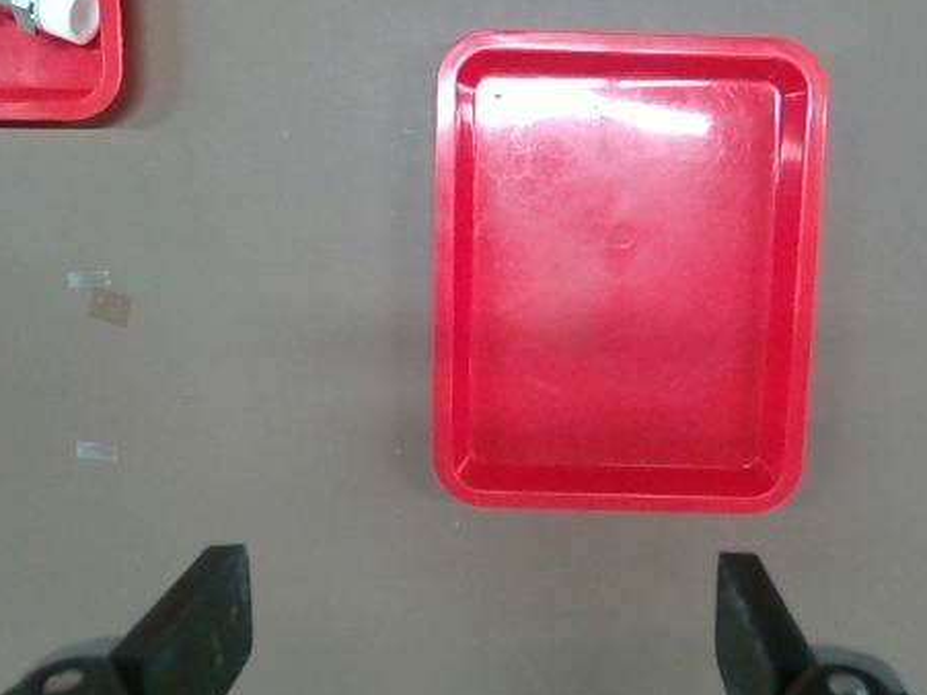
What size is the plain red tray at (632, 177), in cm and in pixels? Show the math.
Real span ≈ 32.8 cm
Edge pixels: (622, 508), (633, 35)
Apparent span = √((633 − 622)² + (508 − 35)²) = 473 px
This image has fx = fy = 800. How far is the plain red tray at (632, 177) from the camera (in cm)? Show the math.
Distance = focal length × real span ÷ apparent span = 800 × 32.8 ÷ 473 = 55.5 cm
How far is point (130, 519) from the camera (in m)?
0.601
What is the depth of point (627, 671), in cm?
61.4
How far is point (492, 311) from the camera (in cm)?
58.0
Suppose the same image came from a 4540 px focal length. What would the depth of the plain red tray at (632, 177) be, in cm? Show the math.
Distance = focal length × real span ÷ apparent span = 4540 × 32.8 ÷ 473 = 314.8 cm
